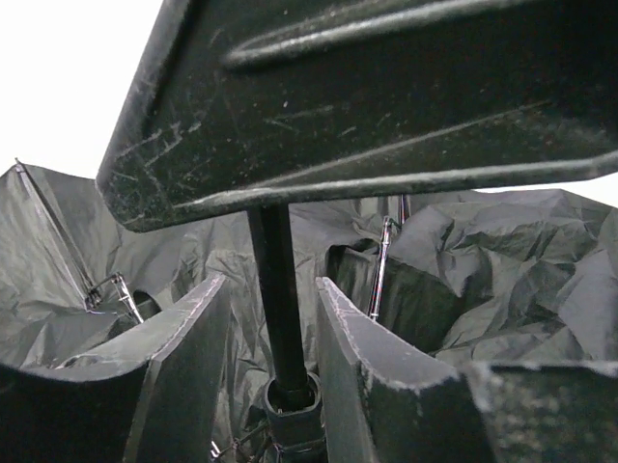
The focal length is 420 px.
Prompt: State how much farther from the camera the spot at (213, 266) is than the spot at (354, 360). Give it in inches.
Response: The range offset of the spot at (213, 266) beyond the spot at (354, 360) is 11.4 inches.

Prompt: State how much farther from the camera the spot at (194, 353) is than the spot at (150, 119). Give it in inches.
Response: The range offset of the spot at (194, 353) beyond the spot at (150, 119) is 1.5 inches.

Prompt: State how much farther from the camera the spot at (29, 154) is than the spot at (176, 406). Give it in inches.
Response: The range offset of the spot at (29, 154) beyond the spot at (176, 406) is 13.1 inches.

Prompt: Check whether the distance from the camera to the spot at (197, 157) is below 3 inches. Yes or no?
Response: yes

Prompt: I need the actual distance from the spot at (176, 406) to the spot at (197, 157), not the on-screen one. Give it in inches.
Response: The vector from the spot at (176, 406) to the spot at (197, 157) has a length of 2.0 inches.

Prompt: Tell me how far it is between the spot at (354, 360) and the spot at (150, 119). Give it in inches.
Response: As the crow flies, the spot at (354, 360) to the spot at (150, 119) is 2.0 inches.

